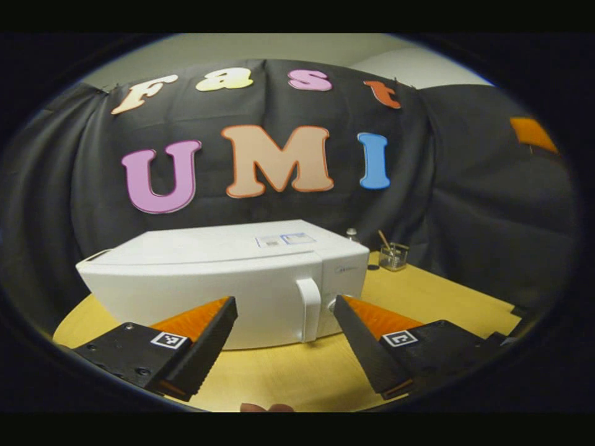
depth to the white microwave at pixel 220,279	20.7 centimetres.
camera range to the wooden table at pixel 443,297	38.2 centimetres.
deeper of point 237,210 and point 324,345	Point 237,210.
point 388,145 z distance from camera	65.0 centimetres.
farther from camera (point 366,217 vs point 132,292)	Point 366,217.
